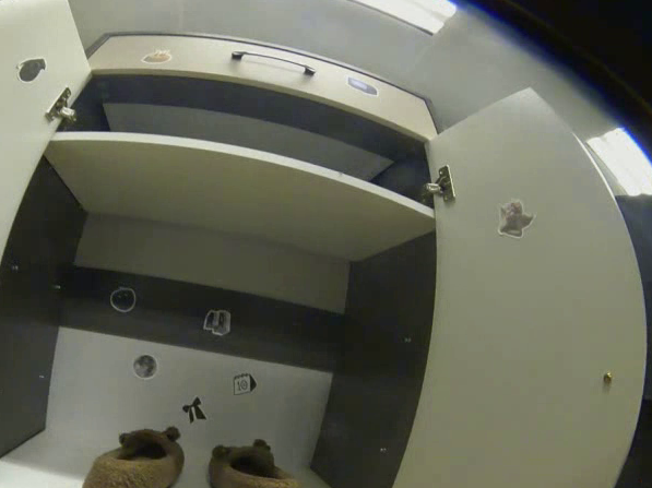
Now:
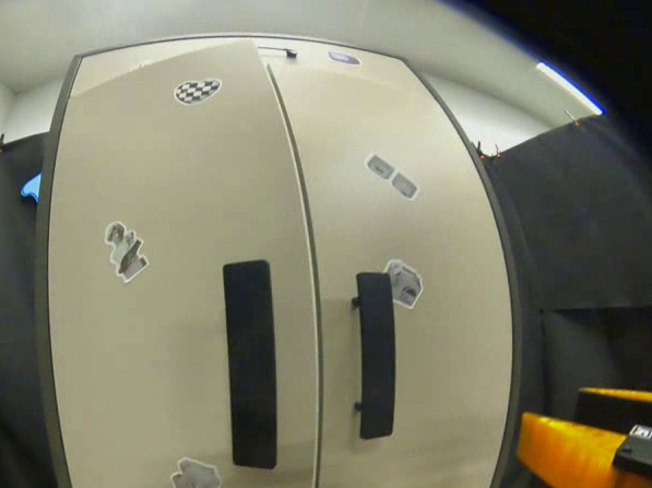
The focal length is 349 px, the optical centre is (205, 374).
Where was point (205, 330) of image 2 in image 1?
moved
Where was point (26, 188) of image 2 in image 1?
hidden
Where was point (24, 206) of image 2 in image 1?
hidden
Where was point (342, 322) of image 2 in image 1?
moved
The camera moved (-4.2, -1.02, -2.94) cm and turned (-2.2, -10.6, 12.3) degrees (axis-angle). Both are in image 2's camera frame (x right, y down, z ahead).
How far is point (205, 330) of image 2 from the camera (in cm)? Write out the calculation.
In image 1: it moved, so can't triangulate
Estimated depth ≈ 24.9 cm
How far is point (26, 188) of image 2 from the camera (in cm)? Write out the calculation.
In image 1: hidden, so can't triangulate
Estimated depth ≈ 72.7 cm
